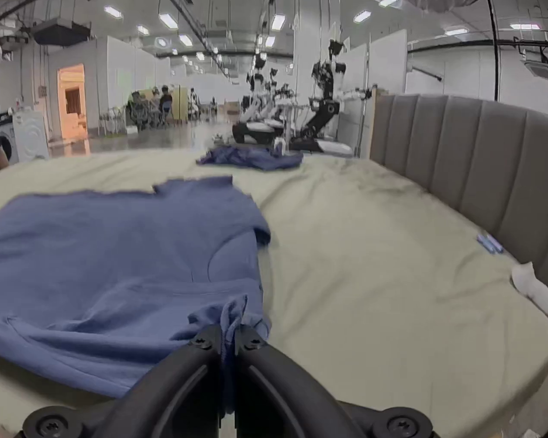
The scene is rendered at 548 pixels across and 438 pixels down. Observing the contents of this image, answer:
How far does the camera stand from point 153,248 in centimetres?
30.4

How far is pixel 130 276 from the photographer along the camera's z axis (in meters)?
0.247

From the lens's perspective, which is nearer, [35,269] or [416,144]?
[35,269]

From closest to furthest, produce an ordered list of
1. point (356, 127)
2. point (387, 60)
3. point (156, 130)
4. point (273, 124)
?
point (387, 60) → point (356, 127) → point (273, 124) → point (156, 130)

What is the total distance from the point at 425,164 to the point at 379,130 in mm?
375

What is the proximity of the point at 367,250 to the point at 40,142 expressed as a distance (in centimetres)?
352.7

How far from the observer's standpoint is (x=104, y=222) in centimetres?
33.6

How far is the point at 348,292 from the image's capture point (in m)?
0.292

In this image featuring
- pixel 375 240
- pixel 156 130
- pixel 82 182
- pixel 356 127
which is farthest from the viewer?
pixel 156 130

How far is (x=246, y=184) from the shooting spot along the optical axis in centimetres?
63.1

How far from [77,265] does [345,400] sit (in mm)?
328

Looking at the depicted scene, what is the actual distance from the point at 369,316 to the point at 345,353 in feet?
0.216

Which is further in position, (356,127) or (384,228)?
(356,127)

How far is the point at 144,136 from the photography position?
16.201 ft

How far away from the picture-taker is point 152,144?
4.029 m

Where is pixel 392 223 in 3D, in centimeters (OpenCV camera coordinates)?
(26.1, 0.8, 50.3)

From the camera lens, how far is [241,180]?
66.1 centimetres

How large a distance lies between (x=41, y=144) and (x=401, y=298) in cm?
360.5

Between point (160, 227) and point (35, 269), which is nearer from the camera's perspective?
point (35, 269)

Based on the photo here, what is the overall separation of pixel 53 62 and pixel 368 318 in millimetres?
9304

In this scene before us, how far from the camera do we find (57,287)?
196 mm

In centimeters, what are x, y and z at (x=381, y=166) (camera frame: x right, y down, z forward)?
(49.6, -23.5, 105.1)

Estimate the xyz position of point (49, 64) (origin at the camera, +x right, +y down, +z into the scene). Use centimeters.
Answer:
(-659.4, -503.5, 431.0)
